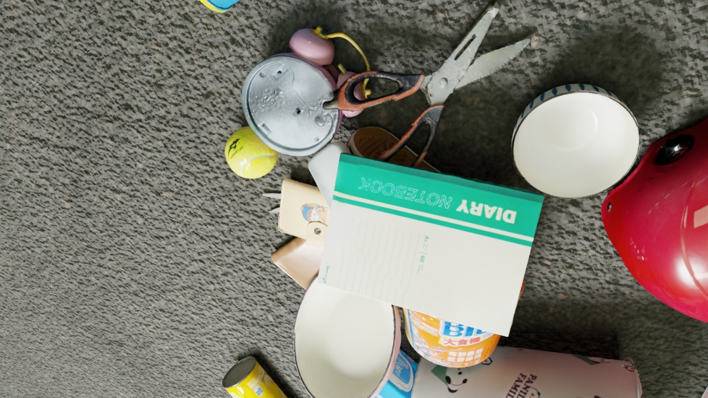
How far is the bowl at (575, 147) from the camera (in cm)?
52.0
